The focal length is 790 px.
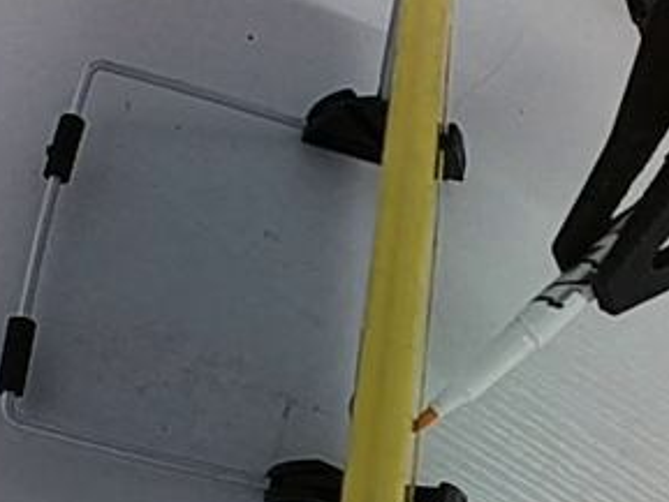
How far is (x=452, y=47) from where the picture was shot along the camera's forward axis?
39.4cm

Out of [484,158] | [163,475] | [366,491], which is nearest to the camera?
[366,491]

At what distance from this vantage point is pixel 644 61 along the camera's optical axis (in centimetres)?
19.8

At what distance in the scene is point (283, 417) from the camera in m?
0.288

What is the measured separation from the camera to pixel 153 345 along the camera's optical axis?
28.6 cm

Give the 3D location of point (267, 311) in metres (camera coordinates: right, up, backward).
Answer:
(-0.026, -0.023, -0.305)

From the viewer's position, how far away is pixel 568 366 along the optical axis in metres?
0.335

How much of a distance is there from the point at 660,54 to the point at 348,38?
0.208 meters

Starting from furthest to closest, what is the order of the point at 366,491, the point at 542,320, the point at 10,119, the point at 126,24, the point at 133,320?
1. the point at 126,24
2. the point at 10,119
3. the point at 133,320
4. the point at 542,320
5. the point at 366,491

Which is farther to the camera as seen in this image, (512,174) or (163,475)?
(512,174)

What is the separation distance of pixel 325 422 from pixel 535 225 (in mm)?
144

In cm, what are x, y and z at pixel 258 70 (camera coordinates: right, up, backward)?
(-3.5, 8.3, -35.7)

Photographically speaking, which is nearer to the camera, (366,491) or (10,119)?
(366,491)

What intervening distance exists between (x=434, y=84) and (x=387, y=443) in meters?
0.041

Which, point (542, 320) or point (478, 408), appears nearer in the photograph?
point (542, 320)

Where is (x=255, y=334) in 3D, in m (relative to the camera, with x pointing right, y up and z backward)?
(-0.030, -0.032, -0.300)

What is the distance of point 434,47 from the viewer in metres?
0.090

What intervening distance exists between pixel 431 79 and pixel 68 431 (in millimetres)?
220

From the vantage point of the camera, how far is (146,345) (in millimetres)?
285

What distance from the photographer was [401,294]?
0.076 meters

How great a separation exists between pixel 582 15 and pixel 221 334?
0.302m

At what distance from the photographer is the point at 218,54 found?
0.355m

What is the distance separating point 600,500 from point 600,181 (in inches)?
6.93
